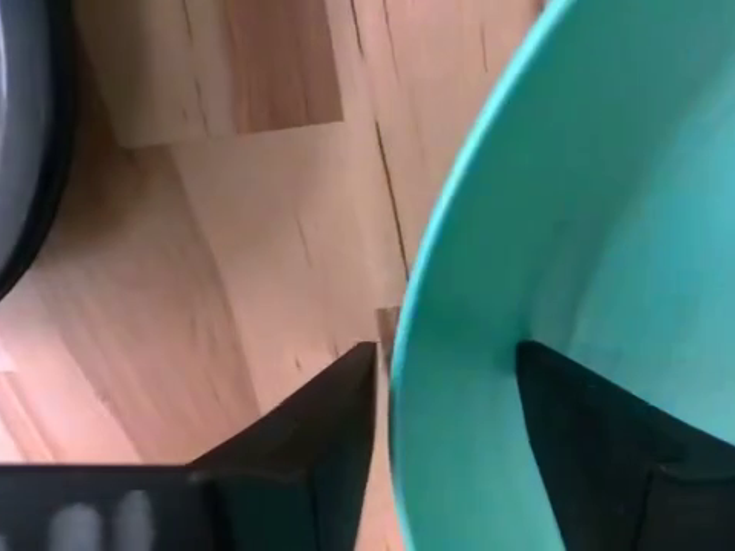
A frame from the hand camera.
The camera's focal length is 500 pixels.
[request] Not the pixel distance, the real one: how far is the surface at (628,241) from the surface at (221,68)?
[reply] 0.088 meters
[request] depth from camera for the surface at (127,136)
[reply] 0.105 meters
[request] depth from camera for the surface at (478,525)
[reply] 0.110 meters
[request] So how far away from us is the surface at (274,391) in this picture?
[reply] 0.127 meters
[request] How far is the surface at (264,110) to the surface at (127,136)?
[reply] 0.029 meters
